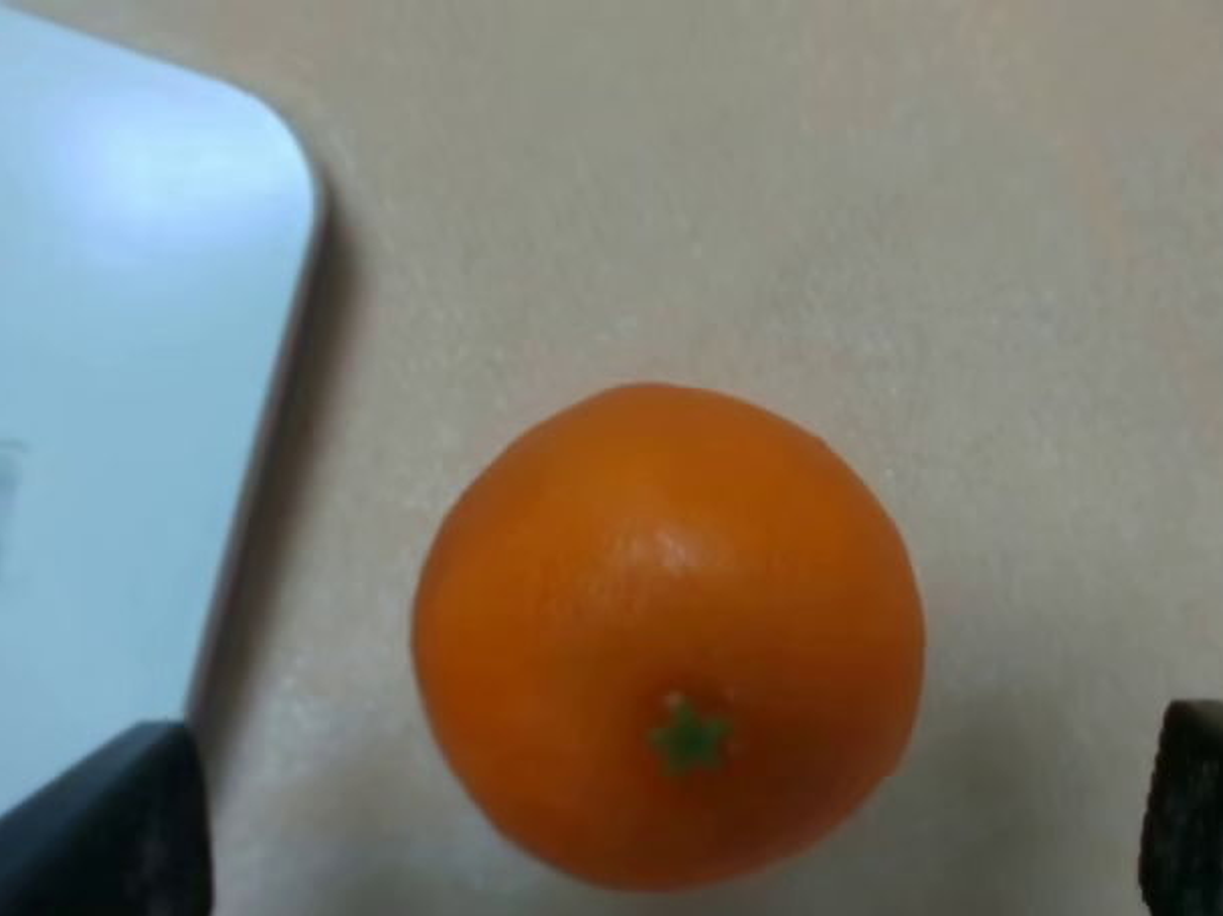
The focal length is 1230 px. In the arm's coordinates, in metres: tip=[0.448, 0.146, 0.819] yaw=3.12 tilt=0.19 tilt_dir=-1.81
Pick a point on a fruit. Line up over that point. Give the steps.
Fruit: at (670, 625)
Where the gripper would land: (645, 693)
Offset right in the picture ≈ 0.003 m
Offset up in the picture ≈ 0.008 m
Picture right, in the arm's axes = (cos(yaw), sin(yaw)) = (cos(3.12), sin(3.12)) = (-1.000, 0.022)
Picture up, in the arm's axes = (-sin(yaw), cos(yaw)) = (-0.022, -1.000)
Move = offset right × picture right + offset up × picture up = 0.003 × (-1.000, 0.022) + 0.008 × (-0.022, -1.000) = (-0.003, -0.008) m
Target = tip + move = (0.448, 0.146) + (-0.003, -0.008) = (0.445, 0.138) m
Distance to move = √((-0.003)² + (-0.008)²) = 0.009 m
Lined up before the move (within 0.02 m)? 0.009 < 0.02, so yes
